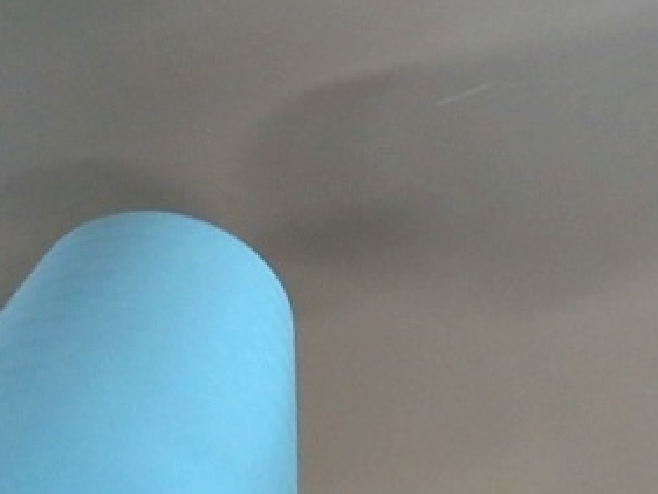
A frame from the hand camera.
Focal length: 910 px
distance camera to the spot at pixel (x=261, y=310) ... 7 inches
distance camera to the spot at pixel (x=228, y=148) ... 9 inches
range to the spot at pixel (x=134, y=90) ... 9 inches
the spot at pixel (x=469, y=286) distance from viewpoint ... 10 inches
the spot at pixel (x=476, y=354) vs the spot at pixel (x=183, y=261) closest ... the spot at pixel (x=183, y=261)
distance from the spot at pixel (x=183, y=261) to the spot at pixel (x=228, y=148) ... 3 inches
